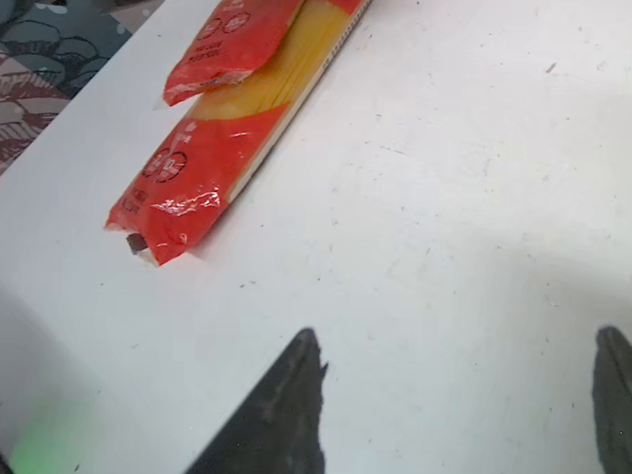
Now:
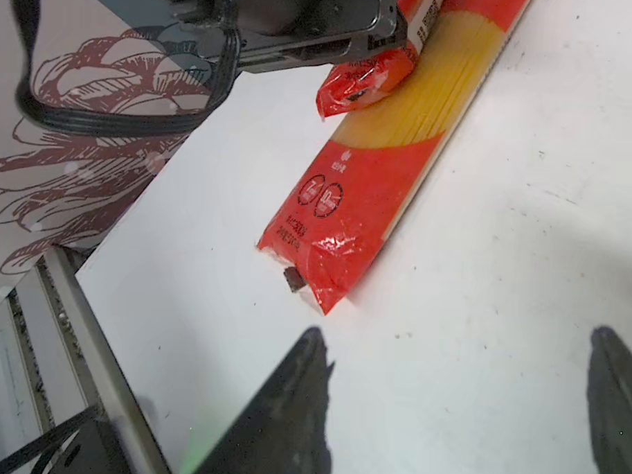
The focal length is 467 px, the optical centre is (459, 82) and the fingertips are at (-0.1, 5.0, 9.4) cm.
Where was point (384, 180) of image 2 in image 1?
[230, 147]
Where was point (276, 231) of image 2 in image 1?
[121, 205]
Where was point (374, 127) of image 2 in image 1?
[223, 102]
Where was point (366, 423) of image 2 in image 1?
[208, 366]
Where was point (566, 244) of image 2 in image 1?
[394, 187]
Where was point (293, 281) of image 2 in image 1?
[135, 245]
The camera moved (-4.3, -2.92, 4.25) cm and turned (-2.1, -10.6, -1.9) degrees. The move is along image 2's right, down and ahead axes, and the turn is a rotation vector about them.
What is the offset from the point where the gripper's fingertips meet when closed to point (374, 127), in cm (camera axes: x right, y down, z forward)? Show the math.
Same point in image 1: (223, 102)
Lens distortion: small
Without the rotation = (223, 102) rotated by (2.1, 10.6, 1.9) degrees = (323, 78)
Parallax in x = 323 - 374 = -51 px
Pixels from centre = 323 - 459 = -136 px
Depth = (focal length * move right - pixels from centre * move ahead) / parallax = (467 * (-4.3) - (-136) * 4.25) / (-51) = (-2008.1 - (-578)) / (-51) = -1430.1 / (-51) = 28.0 cm
Right of the camera ~ -5.0 cm
Down from the camera ~ 2.5 cm
Offset = (right, down, depth) - fingertips = (-5.0, 2.5, 28.0) - (-0.1, 5.0, 9.4) = (-4.9, -2.5, 18.6) cm
Between the fingers? no
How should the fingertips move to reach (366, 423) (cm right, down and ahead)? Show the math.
Same point in image 1: (208, 366)
Lens distortion: small
Without the rotation = (208, 366) rotated by (2.1, 10.6, 1.9) degrees = (306, 316)
Parallax in y = 316 - 423 = -107 px
Pixels from centre = 316 - 82 = 234 px
Depth = (focal length * move down - pixels from centre * move ahead) / parallax = (467 * (-2.92) - 234 * 4.25) / (-107) = (-1363.64 - 994.5) / (-107) = -2358.14 / (-107) = 22.0 cm
Right of the camera ~ -4.4 cm
Down from the camera ~ 15.1 cm
Offset = (right, down, depth) - fingertips = (-4.4, 15.1, 22.0) - (-0.1, 5.0, 9.4) = (-4.3, 10.1, 12.6) cm
Between the fingers? no
